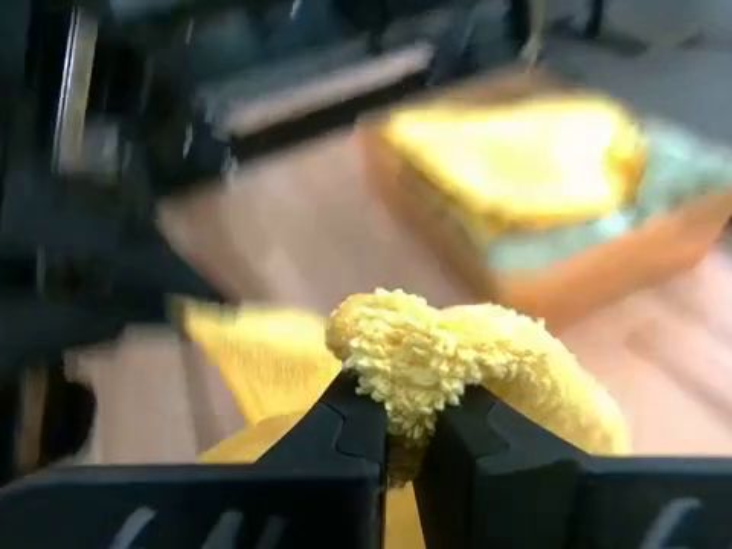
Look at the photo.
Depth difference? the surface at 621,293 vs. the surface at 482,406. Use inches. Reply in plain English. -> The gap is 9.9 inches.
How much is the distance from the surface at 613,261 to the surface at 43,386 (inches)? Reply in plain English. -> Approximately 11.5 inches.
Tell me whether the surface at 560,28 is closer to the camera than the surface at 43,386. -> nope
I want to know how far the surface at 482,406 is from the surface at 560,28. Use inches. Reply in plain English. -> Straight line: 149.8 inches.
In terms of distance to the camera, which is greater: the surface at 586,337 or the surface at 69,206? Reply in plain English. -> I'd go with the surface at 586,337.
Distance of the surface at 621,293 relative to the surface at 586,337 (inches)? Reply in plain English. -> It's about 1.6 inches.
